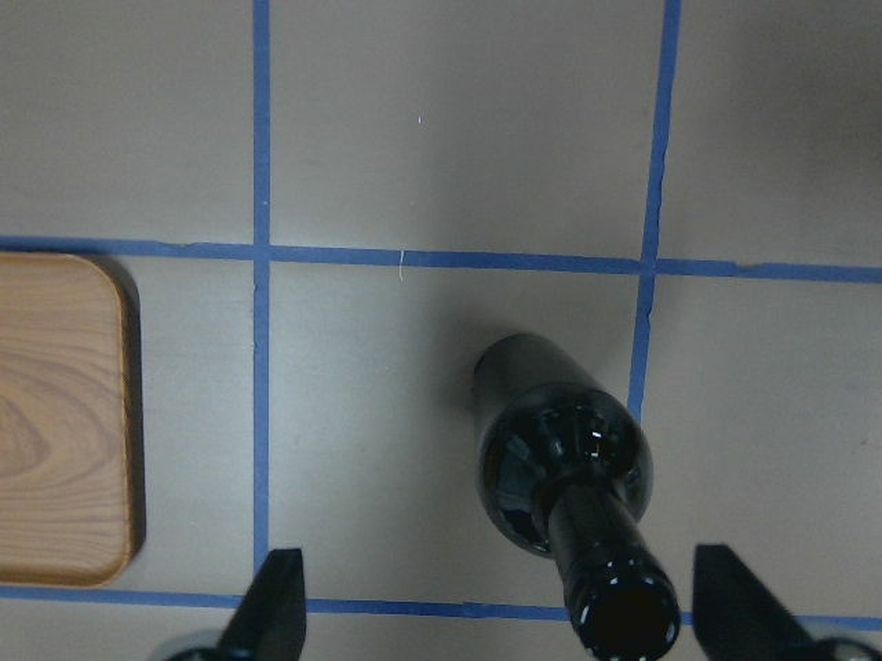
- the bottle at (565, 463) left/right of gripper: right
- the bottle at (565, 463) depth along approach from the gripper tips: 7.3 cm
